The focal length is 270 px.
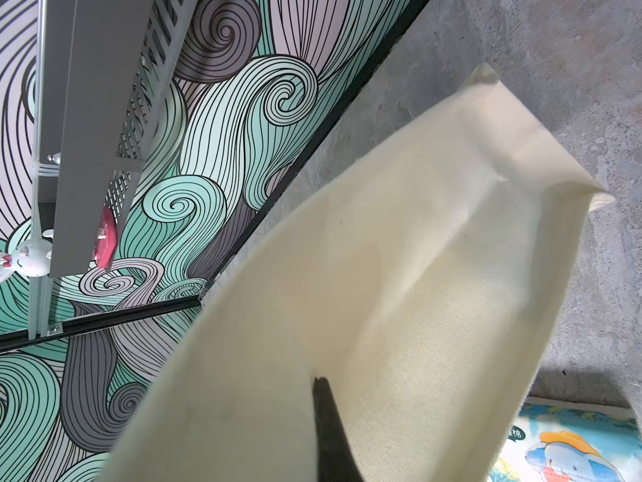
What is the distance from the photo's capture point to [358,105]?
0.48 metres

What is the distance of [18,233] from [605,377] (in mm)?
801

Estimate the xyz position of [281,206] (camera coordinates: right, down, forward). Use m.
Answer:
(-0.093, -0.074, 0.619)

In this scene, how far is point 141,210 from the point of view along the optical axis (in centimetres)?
50.8

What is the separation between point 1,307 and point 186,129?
20.47 inches

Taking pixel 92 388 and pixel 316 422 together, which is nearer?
pixel 316 422

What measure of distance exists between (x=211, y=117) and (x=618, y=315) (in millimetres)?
566

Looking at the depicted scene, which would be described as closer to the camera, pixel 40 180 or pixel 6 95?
pixel 6 95

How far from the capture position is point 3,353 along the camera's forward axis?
1.843ft

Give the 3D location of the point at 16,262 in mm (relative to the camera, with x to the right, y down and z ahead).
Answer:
(-336, 23, 278)

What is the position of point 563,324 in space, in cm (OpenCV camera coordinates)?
(27.5, 8.8, 32.5)

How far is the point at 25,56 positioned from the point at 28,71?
0.050 ft

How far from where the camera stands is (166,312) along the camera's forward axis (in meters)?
0.84

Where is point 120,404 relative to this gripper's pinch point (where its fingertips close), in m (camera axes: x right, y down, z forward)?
(-0.507, 0.338, 0.564)

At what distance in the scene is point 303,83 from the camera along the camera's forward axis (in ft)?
1.52

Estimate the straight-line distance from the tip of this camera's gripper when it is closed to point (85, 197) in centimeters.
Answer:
28.2

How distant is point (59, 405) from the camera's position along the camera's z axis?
587 mm

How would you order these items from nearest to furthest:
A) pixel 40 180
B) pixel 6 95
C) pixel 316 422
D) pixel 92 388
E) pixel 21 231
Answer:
1. pixel 316 422
2. pixel 6 95
3. pixel 40 180
4. pixel 21 231
5. pixel 92 388

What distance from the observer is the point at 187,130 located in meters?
0.42

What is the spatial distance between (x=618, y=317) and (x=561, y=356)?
0.215ft

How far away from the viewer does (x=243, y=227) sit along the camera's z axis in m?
0.72

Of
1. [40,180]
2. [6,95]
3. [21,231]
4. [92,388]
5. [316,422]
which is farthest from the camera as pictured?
[92,388]

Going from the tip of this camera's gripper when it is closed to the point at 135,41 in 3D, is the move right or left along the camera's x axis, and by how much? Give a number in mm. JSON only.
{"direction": "left", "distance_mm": 127}

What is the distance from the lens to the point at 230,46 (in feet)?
1.18

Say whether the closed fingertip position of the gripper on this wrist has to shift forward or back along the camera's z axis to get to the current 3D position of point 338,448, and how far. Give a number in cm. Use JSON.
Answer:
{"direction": "back", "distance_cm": 3.0}

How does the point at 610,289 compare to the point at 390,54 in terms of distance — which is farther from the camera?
the point at 390,54

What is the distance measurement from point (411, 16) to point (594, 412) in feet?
1.73
